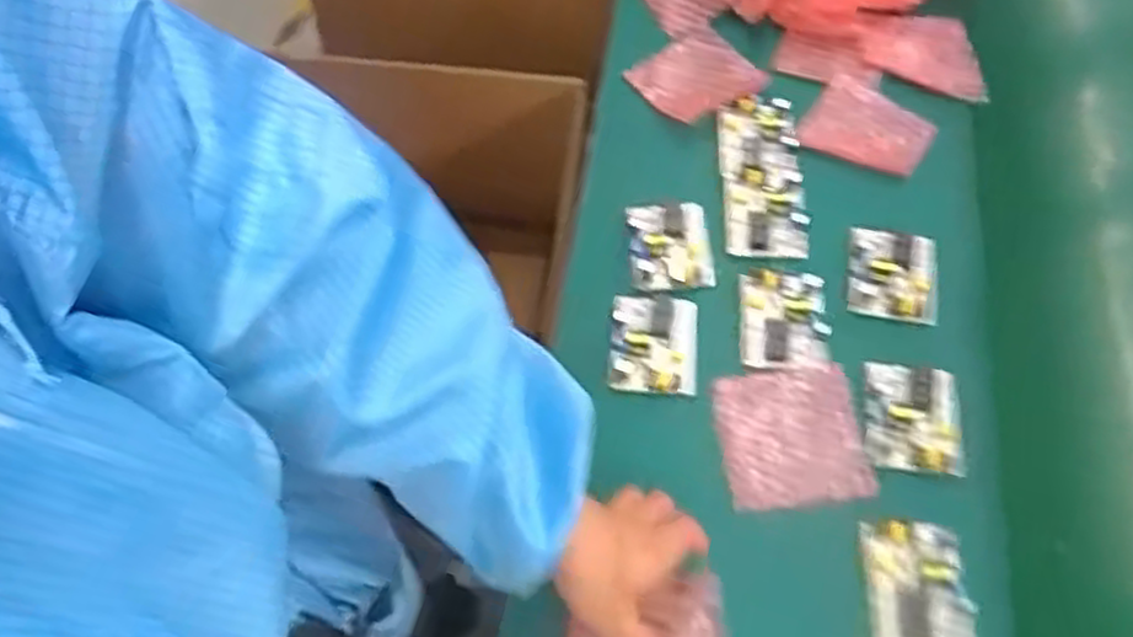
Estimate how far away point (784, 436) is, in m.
0.660
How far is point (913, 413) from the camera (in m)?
0.655
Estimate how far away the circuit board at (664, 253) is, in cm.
74.7
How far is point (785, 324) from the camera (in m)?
0.697
